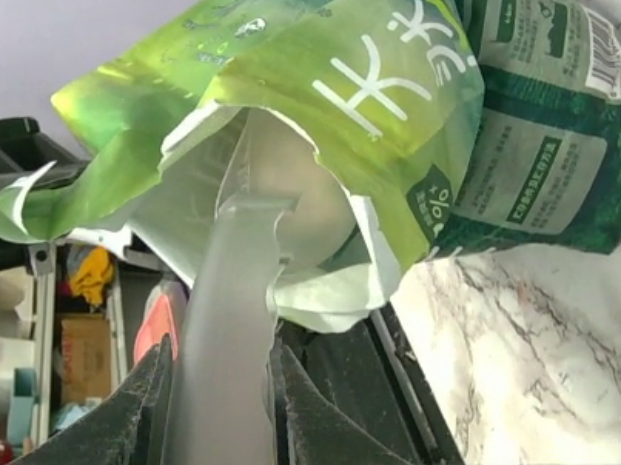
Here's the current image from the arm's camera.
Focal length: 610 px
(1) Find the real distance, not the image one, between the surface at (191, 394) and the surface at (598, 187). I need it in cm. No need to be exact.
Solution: Approximately 20 centimeters.
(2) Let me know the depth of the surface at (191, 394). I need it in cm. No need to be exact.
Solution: Approximately 12 centimeters.
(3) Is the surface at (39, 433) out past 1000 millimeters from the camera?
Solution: Yes.
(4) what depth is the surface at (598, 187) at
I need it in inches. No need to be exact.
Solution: Approximately 10 inches.
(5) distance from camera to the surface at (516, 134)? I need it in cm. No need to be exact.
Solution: Approximately 24 centimeters.
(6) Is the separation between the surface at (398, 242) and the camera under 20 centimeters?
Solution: Yes.
